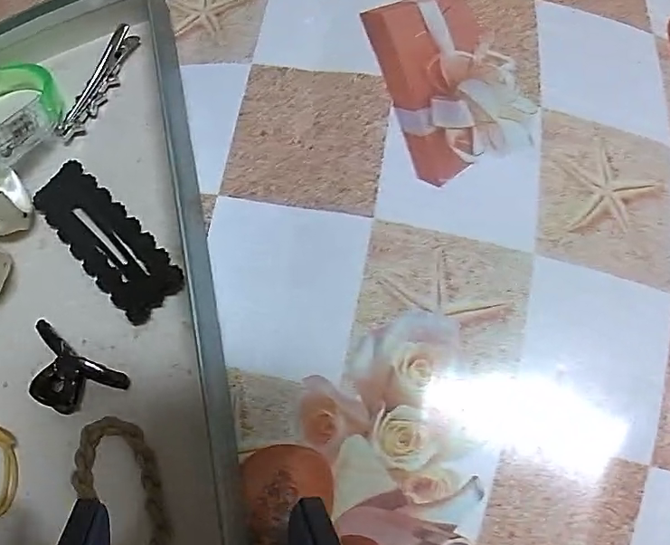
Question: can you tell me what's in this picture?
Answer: a tray with hair clips and other small accessories sits on a shiny checkered surface printed with roses, starfish and a gift box.

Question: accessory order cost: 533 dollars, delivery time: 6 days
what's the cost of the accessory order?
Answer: the accessory order costs 533 dollars.

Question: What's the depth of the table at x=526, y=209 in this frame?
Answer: 8.2 inches

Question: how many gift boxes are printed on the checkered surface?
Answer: there is one gift box printed on it.

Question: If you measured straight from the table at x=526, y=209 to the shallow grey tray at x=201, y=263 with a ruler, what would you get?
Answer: 5.0 inches

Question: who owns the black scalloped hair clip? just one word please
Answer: unknown

